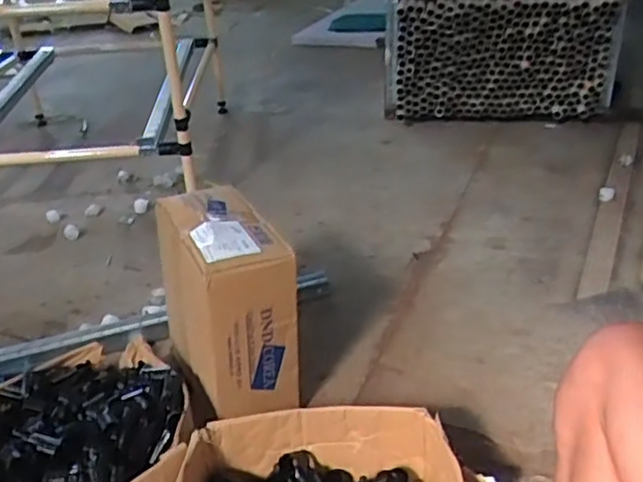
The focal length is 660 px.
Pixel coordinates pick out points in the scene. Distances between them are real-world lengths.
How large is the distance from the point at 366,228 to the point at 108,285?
0.606 metres

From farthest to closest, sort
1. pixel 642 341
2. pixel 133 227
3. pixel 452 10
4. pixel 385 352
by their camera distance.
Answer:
pixel 452 10
pixel 133 227
pixel 385 352
pixel 642 341

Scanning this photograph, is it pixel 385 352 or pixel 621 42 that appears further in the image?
pixel 621 42

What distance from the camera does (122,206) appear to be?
5.665 ft

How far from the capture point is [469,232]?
5.184 ft

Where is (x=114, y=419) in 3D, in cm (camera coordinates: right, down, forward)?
(-28.5, 24.6, 91.5)

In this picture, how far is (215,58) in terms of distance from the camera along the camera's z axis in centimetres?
218.7

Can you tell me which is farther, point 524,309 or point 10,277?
point 10,277

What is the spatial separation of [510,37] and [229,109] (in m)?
0.991

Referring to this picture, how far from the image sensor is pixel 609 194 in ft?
5.604

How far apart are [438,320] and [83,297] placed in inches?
28.64

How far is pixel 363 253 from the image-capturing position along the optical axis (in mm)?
1506

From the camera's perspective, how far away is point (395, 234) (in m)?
1.565

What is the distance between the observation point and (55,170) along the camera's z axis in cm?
177.3

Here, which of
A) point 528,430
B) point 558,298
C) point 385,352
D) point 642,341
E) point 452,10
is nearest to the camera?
point 642,341

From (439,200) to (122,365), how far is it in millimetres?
963

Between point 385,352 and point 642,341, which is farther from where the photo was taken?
point 385,352

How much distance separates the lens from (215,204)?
1.041 m

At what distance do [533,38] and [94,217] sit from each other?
142.8 centimetres

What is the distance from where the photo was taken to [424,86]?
2.176m

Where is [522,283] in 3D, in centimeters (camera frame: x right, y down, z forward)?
(41.9, 8.9, 138.3)

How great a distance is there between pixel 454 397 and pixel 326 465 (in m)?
0.277

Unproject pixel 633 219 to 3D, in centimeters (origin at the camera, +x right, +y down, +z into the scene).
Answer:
(74.6, -5.1, 158.6)
